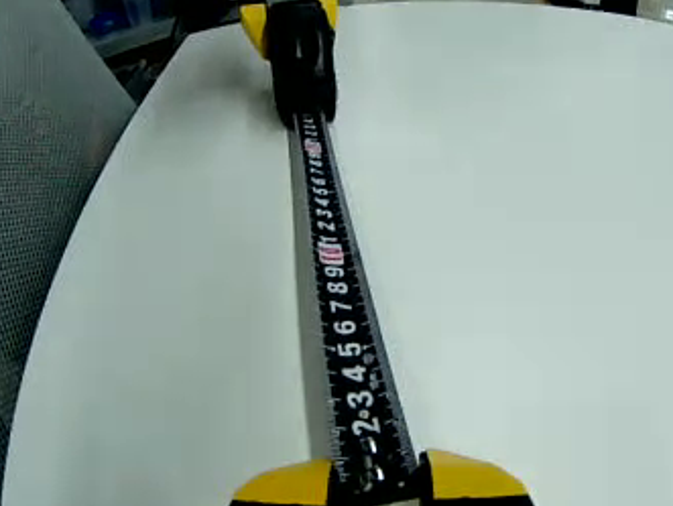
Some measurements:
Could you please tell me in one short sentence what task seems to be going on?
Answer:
A gripper seems to be pulling out a tape measure.
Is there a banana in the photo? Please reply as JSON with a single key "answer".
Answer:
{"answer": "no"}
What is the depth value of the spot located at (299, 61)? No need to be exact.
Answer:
about 0.27 metres
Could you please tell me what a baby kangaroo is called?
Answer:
A joey
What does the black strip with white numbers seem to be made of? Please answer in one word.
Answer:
Metal
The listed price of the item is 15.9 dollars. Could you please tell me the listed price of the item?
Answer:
15.9 dollars
